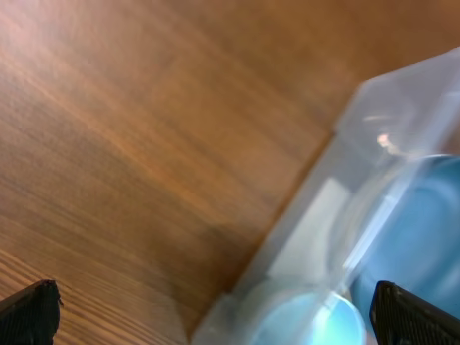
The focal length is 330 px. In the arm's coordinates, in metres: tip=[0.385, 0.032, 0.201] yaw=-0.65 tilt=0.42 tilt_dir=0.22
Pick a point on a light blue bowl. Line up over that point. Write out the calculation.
Light blue bowl: pixel (449, 242)
Going straight down, the gripper lands at: (151, 187)
Gap right in the picture ≈ 0.322 m
Gap up in the picture ≈ -0.068 m
Picture right, in the arm's axes = (cos(yaw), sin(yaw)) = (cos(-0.65), sin(-0.65)) = (0.796, -0.605)
Picture up, in the arm's axes = (-sin(yaw), cos(yaw)) = (0.605, 0.796)
Move = gap right · picture right + gap up · picture up = 0.322 · (0.796, -0.605) + (-0.068) · (0.605, 0.796) = (0.215, -0.249) m
New position = tip + move = (0.385, 0.032) + (0.215, -0.249) = (0.600, -0.217) m
Distance to move = √(0.215² + (-0.249)²) = 0.329 m
Lined up to begin with (within 0.02 m)? 0.329 ≥ 0.02, so no
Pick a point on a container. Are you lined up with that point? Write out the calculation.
Container: pixel (451, 105)
Going straight down, the gripper lands at: (151, 187)
Gap right in the picture ≈ 0.179 m
Gap up in the picture ≈ 0.067 m
Picture right, in the arm's axes = (cos(yaw), sin(yaw)) = (cos(-0.65), sin(-0.65)) = (0.796, -0.605)
Picture up, in the arm's axes = (-sin(yaw), cos(yaw)) = (0.605, 0.796)
Move = gap right · picture right + gap up · picture up = 0.179 · (0.796, -0.605) + 0.067 · (0.605, 0.796) = (0.183, -0.055) m
New position = tip + move = (0.385, 0.032) + (0.183, -0.055) = (0.568, -0.023) m
Distance to move = √(0.183² + (-0.055)²) = 0.191 m
Lined up (within 0.02 m)? 0.191 ≥ 0.02, so no
